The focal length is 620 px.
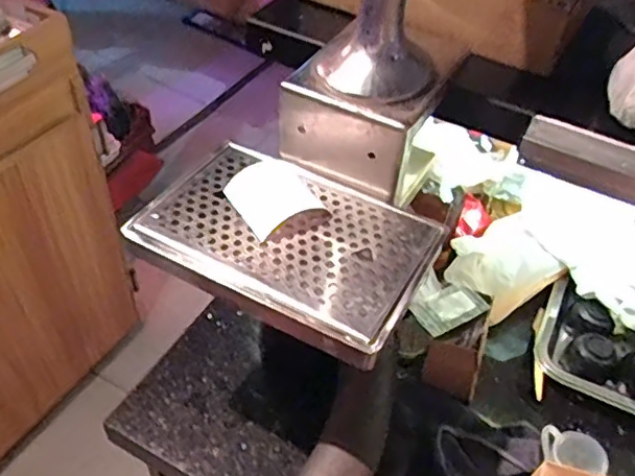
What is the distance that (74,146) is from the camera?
1.213 meters

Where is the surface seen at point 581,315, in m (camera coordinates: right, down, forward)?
(0.337, 0.099, 0.788)

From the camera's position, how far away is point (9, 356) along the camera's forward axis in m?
1.306

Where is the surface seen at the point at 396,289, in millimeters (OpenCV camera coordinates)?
(66, 43, 514)

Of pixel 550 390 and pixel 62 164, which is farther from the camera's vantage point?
pixel 62 164

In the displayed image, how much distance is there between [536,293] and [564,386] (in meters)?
0.141

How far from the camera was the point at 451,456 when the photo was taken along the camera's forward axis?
65.2 cm

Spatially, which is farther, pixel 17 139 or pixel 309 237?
pixel 17 139

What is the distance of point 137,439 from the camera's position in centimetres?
68.1

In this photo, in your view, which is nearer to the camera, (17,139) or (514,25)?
(514,25)

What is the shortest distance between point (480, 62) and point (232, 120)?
1.384 metres

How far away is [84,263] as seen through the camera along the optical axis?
1381 millimetres

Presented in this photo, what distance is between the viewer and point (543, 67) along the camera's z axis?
0.624m

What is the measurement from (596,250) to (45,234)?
102.0cm

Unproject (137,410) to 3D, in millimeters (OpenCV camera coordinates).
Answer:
(-204, 196, 700)

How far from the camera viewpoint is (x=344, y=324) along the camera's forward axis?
0.487 m

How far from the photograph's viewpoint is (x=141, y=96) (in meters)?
2.688

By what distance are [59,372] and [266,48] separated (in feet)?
3.528

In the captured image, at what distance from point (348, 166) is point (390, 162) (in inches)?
1.87

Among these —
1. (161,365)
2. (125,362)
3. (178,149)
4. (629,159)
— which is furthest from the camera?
(178,149)

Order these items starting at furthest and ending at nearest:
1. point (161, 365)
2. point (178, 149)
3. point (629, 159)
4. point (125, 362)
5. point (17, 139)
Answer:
point (178, 149)
point (125, 362)
point (17, 139)
point (161, 365)
point (629, 159)

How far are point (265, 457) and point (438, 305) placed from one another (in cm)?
25.9

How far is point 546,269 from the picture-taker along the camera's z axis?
814 mm
